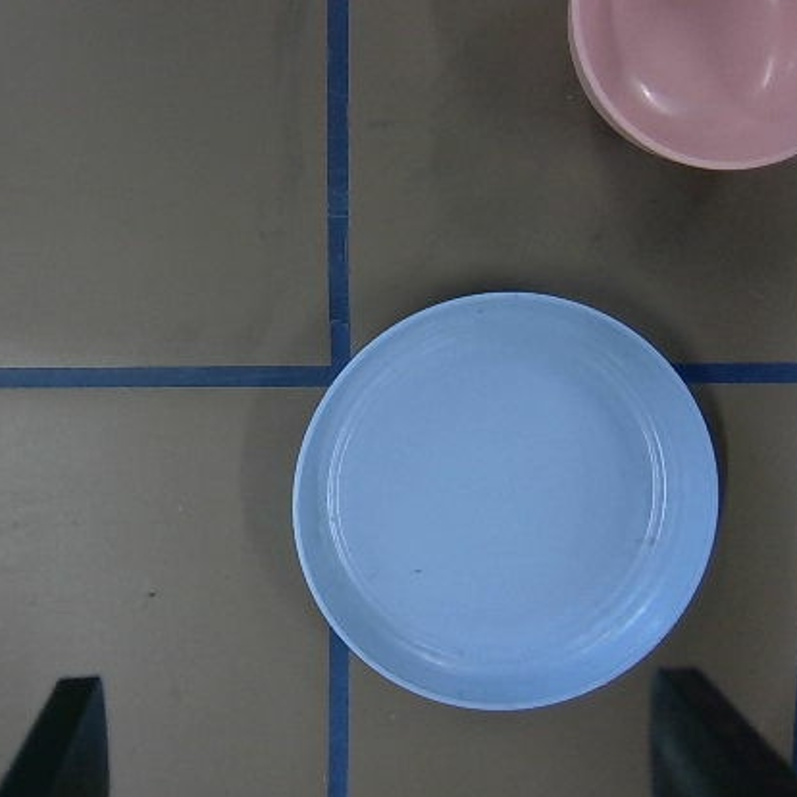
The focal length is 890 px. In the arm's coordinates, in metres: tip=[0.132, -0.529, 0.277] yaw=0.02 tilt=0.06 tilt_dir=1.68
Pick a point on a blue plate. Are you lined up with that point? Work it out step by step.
Blue plate: pixel (505, 495)
Spot straight below the gripper: (336, 468)
Error right in the picture ≈ 0.083 m
Error up in the picture ≈ -0.016 m
Picture right, in the arm's axes = (cos(yaw), sin(yaw)) = (cos(0.02), sin(0.02)) = (1.000, 0.020)
Picture up, in the arm's axes = (-sin(yaw), cos(yaw)) = (-0.020, 1.000)
Move = error right × picture right + error up × picture up = 0.083 × (1.000, 0.020) + (-0.016) × (-0.020, 1.000) = (0.083, -0.014) m
New position = tip + move = (0.132, -0.529) + (0.083, -0.014) = (0.215, -0.543) m
Distance to move = √(0.083² + (-0.014)²) = 0.084 m
Lined up (within 0.02 m)? 0.084 ≥ 0.02, so no
